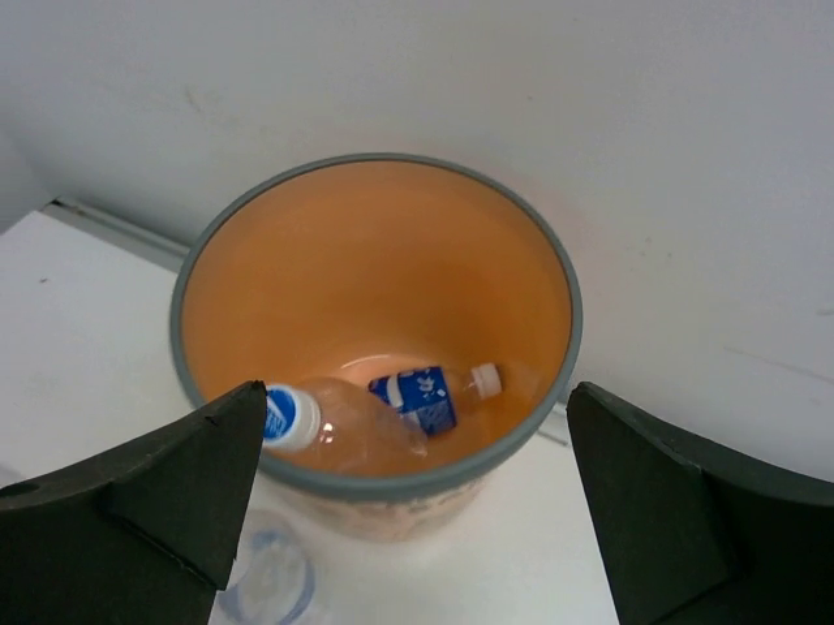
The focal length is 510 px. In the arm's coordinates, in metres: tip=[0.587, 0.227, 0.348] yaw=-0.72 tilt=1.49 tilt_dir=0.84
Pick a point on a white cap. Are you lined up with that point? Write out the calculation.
White cap: at (485, 374)
Going straight down, the gripper lands at: (401, 589)
Gap right in the picture: about 0.072 m
Gap up in the picture: about 0.163 m
Picture right, in the arm's axes = (cos(yaw), sin(yaw)) = (cos(-0.72), sin(-0.72)) = (0.752, -0.659)
Picture up, in the arm's axes = (-sin(yaw), cos(yaw)) = (0.659, 0.752)
Move = gap right * picture right + gap up * picture up = 0.072 * (0.752, -0.659) + 0.163 * (0.659, 0.752) = (0.162, 0.075) m
New position = tip + move = (0.587, 0.227) + (0.162, 0.075) = (0.749, 0.302) m
Length of the move = sqrt(0.162^2 + 0.075^2) = 0.179 m
Lined up (within 0.02 m)? 0.179 >= 0.02, so no
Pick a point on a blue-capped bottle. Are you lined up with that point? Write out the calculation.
Blue-capped bottle: at (430, 396)
Going straight down, the gripper lands at: (401, 589)
Gap right in the picture: about 0.022 m
Gap up in the picture: about 0.137 m
Picture right, in the arm's axes = (cos(yaw), sin(yaw)) = (cos(-0.72), sin(-0.72)) = (0.752, -0.659)
Picture up, in the arm's axes = (-sin(yaw), cos(yaw)) = (0.659, 0.752)
Move = gap right * picture right + gap up * picture up = 0.022 * (0.752, -0.659) + 0.137 * (0.659, 0.752) = (0.107, 0.089) m
New position = tip + move = (0.587, 0.227) + (0.107, 0.089) = (0.694, 0.316) m
Length of the move = sqrt(0.107^2 + 0.089^2) = 0.139 m
Lined up (within 0.02 m)? 0.139 >= 0.02, so no
